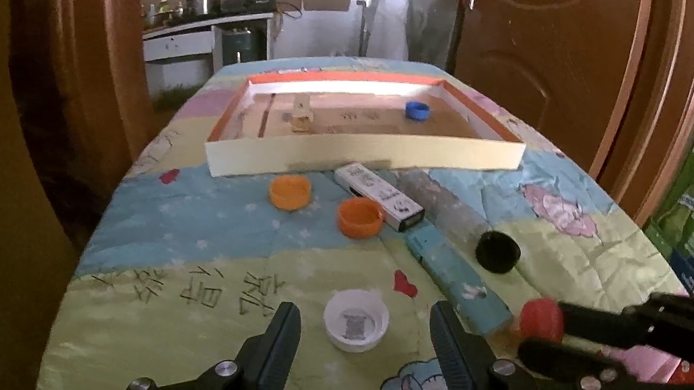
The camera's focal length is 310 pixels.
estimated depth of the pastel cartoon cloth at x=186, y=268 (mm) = 162
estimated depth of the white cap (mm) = 151
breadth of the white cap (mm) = 31
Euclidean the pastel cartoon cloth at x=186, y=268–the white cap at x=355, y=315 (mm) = 106
